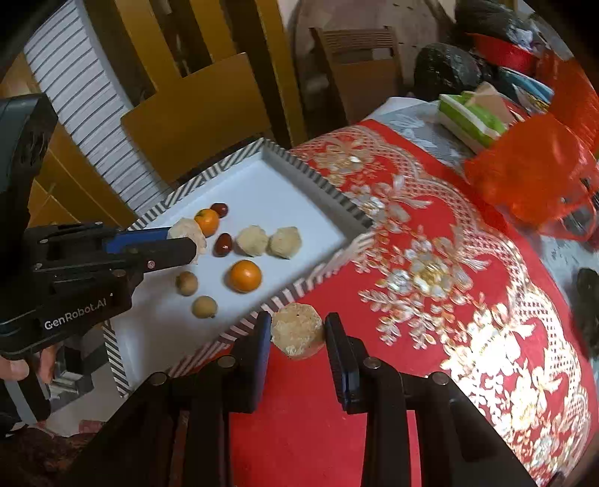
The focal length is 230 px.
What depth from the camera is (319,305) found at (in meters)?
0.218

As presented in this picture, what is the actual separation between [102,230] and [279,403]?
0.205 metres

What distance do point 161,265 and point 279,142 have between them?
833 mm

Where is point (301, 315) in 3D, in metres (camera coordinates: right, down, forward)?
(0.003, 0.031, 0.120)

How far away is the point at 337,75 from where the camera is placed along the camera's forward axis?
547mm

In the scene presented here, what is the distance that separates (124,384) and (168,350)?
74 millimetres

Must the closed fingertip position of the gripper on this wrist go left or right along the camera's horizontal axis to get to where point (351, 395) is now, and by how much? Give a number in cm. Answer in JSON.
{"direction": "right", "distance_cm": 1.8}

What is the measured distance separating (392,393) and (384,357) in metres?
0.142

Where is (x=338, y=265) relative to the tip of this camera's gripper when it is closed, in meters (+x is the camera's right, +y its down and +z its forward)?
(0.041, -0.030, 0.091)

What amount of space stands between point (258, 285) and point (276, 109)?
714mm

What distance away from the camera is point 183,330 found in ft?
0.734

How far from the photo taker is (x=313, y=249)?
24.7 cm

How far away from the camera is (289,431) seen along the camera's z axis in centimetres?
16.4

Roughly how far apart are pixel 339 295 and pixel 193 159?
0.595 meters

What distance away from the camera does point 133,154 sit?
1.661 ft

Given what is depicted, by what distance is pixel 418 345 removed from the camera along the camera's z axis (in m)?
0.181

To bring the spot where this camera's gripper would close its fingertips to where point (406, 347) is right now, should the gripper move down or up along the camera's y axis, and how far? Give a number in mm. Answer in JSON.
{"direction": "down", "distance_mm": 46}

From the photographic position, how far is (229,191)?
0.315 meters

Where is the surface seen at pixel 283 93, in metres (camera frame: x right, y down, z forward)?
(-0.041, -0.551, 0.627)

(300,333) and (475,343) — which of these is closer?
(300,333)

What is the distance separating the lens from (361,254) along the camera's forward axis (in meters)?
0.236

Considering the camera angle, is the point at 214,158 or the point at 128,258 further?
the point at 214,158

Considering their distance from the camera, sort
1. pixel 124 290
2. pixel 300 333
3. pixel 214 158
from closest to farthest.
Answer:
pixel 124 290, pixel 300 333, pixel 214 158

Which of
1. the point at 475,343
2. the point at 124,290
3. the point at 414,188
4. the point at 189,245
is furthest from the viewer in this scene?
the point at 414,188

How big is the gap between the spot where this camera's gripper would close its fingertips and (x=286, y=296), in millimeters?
68

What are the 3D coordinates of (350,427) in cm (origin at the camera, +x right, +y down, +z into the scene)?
(4.9, 14.9, 15.7)

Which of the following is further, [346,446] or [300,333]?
[346,446]
